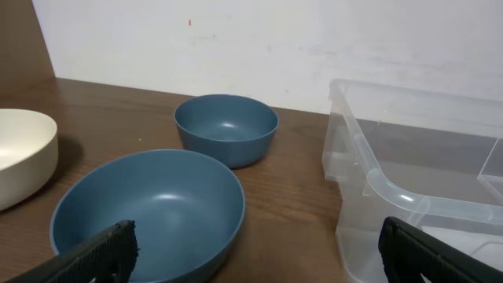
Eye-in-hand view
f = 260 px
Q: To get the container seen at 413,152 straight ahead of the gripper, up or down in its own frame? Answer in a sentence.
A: In the gripper's own frame, pointing straight at the container seen at 413,152 requires the gripper to move down.
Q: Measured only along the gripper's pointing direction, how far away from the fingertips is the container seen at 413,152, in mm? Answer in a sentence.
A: Measured along the approach axis, the fingertips are short of the container seen at 413,152 by 315 millimeters.
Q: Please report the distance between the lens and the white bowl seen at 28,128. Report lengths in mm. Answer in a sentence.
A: The camera sees the white bowl at a depth of 349 millimeters.
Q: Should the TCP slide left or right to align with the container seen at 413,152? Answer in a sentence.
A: The lateral correction needed for the container seen at 413,152 is to the right.
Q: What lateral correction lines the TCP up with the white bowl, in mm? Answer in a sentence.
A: Measured left/right from the fingertips, the white bowl sits 311 millimeters left.
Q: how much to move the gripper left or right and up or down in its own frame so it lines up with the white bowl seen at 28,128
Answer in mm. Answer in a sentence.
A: The alignment correction needed for the white bowl seen at 28,128 in the end effector's frame is 311 millimeters left and 65 millimeters down.
